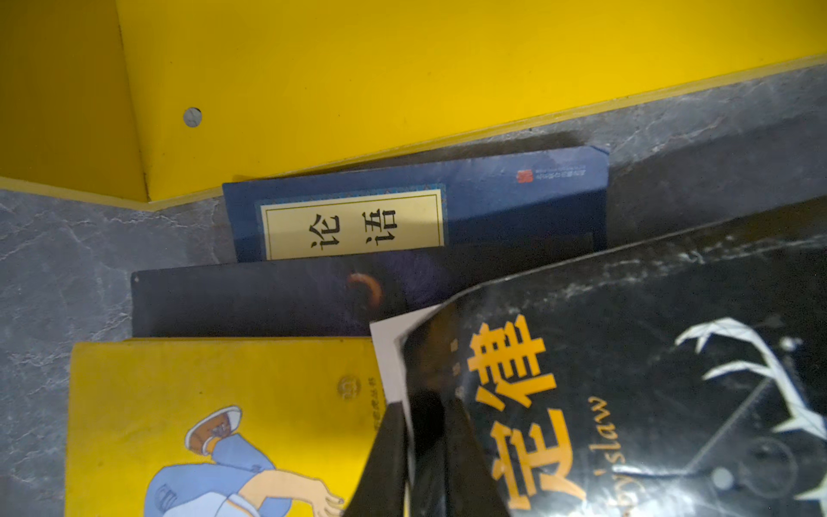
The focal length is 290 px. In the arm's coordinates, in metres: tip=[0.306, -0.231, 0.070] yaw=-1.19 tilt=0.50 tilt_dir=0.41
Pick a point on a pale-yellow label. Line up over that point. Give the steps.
Pale-yellow label: at (386, 221)
Spot straight below the gripper: (417, 419)
Error right in the image: about -0.015 m
Error up in the image: about 0.066 m
Image right, in the arm's axes = (cos(yaw), sin(yaw)) = (cos(-1.19), sin(-1.19)) = (0.372, -0.928)
Image up, in the arm's axes = (-sin(yaw), cos(yaw)) = (0.928, 0.372)
Move = error right * image right + error up * image up = -0.015 * (0.372, -0.928) + 0.066 * (0.928, 0.372) = (0.056, 0.038) m
New position = tip + move = (0.306, -0.231) + (0.056, 0.038) = (0.362, -0.193) m
Length of the move = sqrt(0.056^2 + 0.038^2) = 0.068 m
Lined up before the move (within 0.02 m)? 0.068 >= 0.02, so no
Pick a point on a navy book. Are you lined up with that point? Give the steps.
Navy book: at (526, 196)
Spot straight below the gripper: (417, 419)
Error right in the image: about 0.048 m
Error up in the image: about 0.075 m
Image right, in the arm's axes = (cos(yaw), sin(yaw)) = (cos(-1.19), sin(-1.19)) = (0.372, -0.928)
Image up, in the arm's axes = (-sin(yaw), cos(yaw)) = (0.928, 0.372)
Move = error right * image right + error up * image up = 0.048 * (0.372, -0.928) + 0.075 * (0.928, 0.372) = (0.087, -0.017) m
New position = tip + move = (0.306, -0.231) + (0.087, -0.017) = (0.393, -0.248) m
Length of the move = sqrt(0.087^2 + (-0.017)^2) = 0.089 m
Lined up (within 0.02 m)? 0.089 >= 0.02, so no
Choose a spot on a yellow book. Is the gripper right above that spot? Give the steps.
Yellow book: at (222, 428)
Spot straight below the gripper: (417, 419)
Error right in the image: about -0.072 m
Error up in the image: about -0.008 m
Image right, in the arm's axes = (cos(yaw), sin(yaw)) = (cos(-1.19), sin(-1.19)) = (0.372, -0.928)
Image up, in the arm's axes = (-sin(yaw), cos(yaw)) = (0.928, 0.372)
Move = error right * image right + error up * image up = -0.072 * (0.372, -0.928) + (-0.008) * (0.928, 0.372) = (-0.034, 0.064) m
New position = tip + move = (0.306, -0.231) + (-0.034, 0.064) = (0.272, -0.167) m
Length of the move = sqrt((-0.034)^2 + 0.064^2) = 0.072 m
Lined up (within 0.02 m)? 0.072 >= 0.02, so no
